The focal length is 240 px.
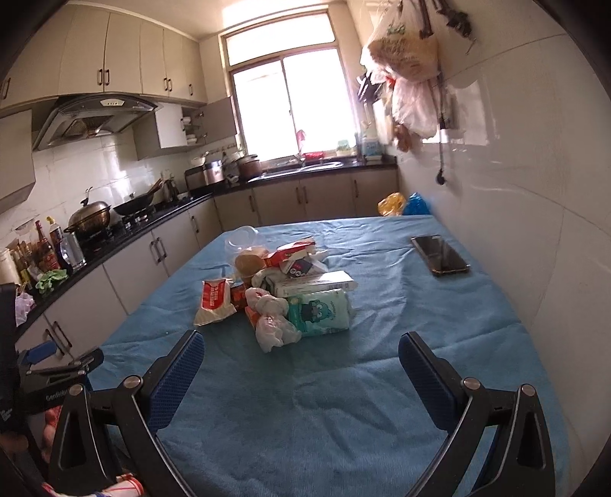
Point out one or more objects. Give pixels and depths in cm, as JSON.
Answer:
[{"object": "blue cloth", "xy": [344, 401], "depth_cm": 20.3}, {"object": "knotted white plastic bag", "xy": [273, 325], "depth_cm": 26.2}, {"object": "red-and-white wrapper", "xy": [214, 300], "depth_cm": 36.3}, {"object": "black phone", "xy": [439, 254], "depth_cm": 41.1}, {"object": "white box", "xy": [317, 283], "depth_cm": 33.3}, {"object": "brown bun", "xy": [248, 256], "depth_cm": 41.3}]

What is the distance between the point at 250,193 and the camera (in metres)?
1.709

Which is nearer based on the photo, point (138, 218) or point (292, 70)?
point (138, 218)

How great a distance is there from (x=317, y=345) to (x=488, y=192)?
56.7cm

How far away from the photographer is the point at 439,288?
0.331 metres

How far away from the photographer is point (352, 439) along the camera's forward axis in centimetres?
16.4

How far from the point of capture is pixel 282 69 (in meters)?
1.669

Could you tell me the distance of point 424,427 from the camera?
154mm

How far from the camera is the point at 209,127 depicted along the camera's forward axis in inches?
76.95

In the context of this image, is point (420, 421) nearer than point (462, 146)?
Yes

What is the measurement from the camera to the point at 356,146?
6.151 ft

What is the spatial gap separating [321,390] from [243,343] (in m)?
0.132

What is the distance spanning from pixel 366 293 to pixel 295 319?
0.133 metres

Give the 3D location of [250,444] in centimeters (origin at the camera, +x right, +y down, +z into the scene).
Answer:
(-4.8, 17.0, 17.1)

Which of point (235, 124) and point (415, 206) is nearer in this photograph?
point (415, 206)

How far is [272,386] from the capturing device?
0.234 metres

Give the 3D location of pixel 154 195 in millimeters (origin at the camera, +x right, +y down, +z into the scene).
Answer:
(-1268, -601, 1687)

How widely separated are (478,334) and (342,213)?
150.8 centimetres
